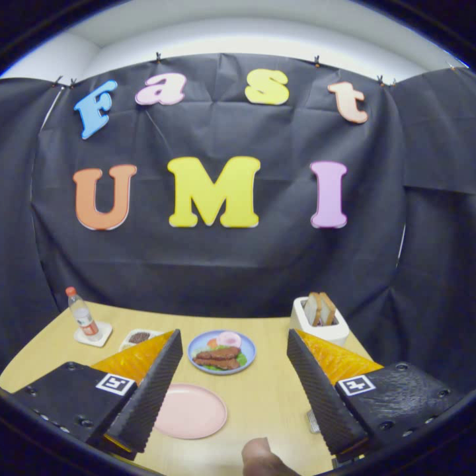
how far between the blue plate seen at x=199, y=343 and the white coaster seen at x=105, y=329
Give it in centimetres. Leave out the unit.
35
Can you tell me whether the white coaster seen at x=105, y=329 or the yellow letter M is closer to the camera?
white coaster
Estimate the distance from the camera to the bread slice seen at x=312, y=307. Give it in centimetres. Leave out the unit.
56
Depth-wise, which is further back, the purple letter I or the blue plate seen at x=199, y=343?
purple letter I
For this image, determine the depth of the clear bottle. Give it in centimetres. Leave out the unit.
47
